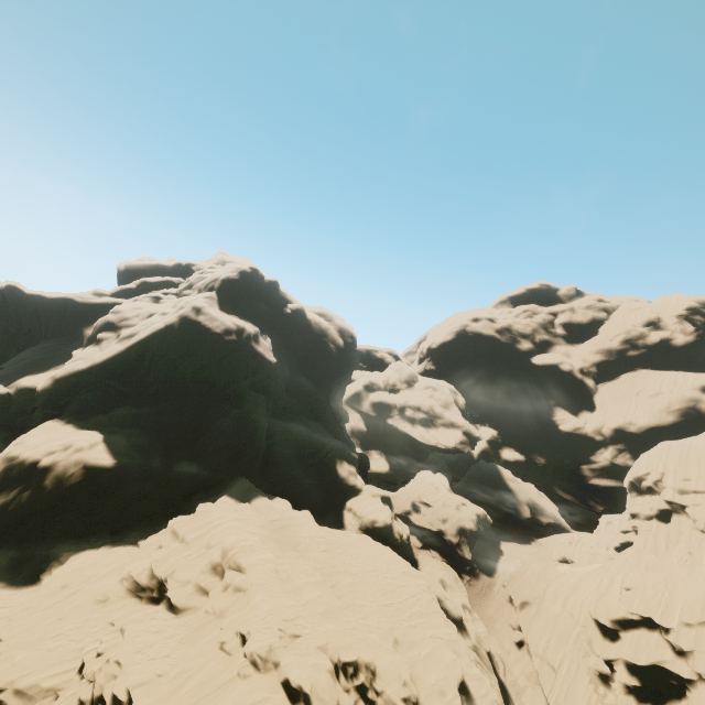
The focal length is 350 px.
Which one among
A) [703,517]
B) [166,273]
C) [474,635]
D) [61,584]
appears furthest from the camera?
[166,273]

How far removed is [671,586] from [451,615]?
73.3 feet

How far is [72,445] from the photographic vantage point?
30453 millimetres

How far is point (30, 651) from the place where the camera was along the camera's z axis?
18.0 m

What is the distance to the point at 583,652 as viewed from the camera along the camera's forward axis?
119ft

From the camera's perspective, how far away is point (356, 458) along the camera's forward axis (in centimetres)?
5231

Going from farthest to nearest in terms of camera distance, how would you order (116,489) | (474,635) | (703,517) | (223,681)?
(703,517)
(474,635)
(116,489)
(223,681)

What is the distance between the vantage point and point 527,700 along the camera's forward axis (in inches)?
1385

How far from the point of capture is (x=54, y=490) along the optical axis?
27672 millimetres

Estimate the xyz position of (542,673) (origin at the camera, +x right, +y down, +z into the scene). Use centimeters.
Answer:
(1952, 3299, 3622)

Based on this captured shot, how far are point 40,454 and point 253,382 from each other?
23.9m

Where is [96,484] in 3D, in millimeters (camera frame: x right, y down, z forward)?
(-21865, 11238, 30094)

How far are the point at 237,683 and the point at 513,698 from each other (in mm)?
34624

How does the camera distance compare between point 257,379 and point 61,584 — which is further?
point 257,379

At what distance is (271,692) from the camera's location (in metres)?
16.5

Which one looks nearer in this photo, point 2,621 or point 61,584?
point 2,621

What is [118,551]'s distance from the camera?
26.2 meters

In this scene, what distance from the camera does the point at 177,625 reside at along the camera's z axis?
20203 mm

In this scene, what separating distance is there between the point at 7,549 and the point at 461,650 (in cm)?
3433

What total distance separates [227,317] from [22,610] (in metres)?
33.9

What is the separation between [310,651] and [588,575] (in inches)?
1740

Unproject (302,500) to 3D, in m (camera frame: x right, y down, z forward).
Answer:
(-6.27, 18.52, 44.06)

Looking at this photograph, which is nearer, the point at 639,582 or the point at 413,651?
the point at 413,651
